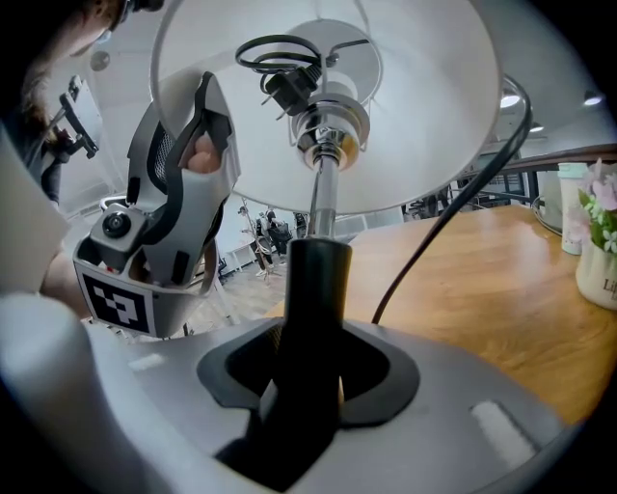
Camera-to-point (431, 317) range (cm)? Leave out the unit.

18.1

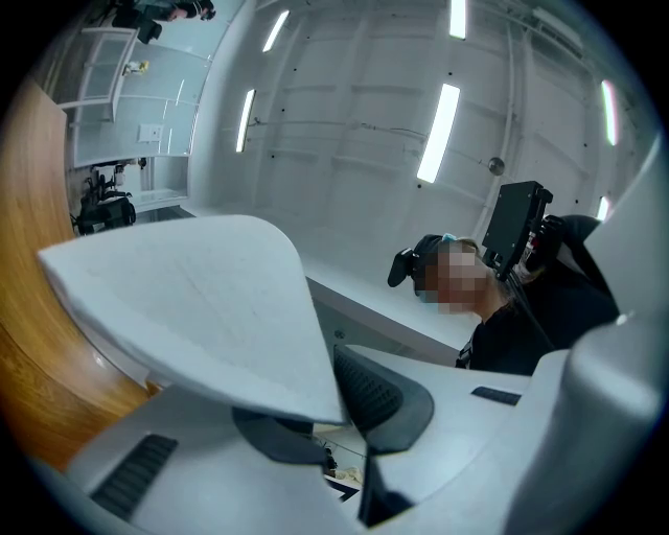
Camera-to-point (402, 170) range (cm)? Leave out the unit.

207.0

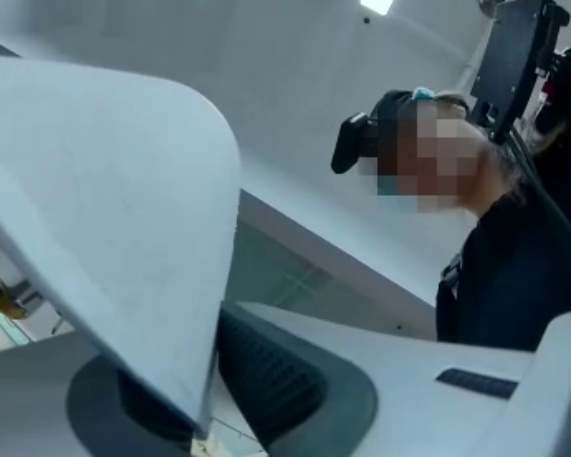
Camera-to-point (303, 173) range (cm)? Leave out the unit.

207.4

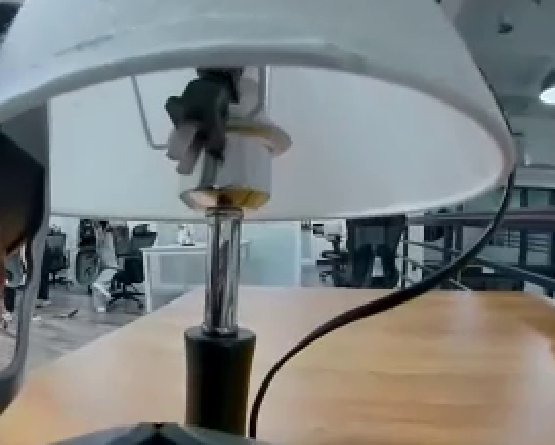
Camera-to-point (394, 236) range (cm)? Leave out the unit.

304.8

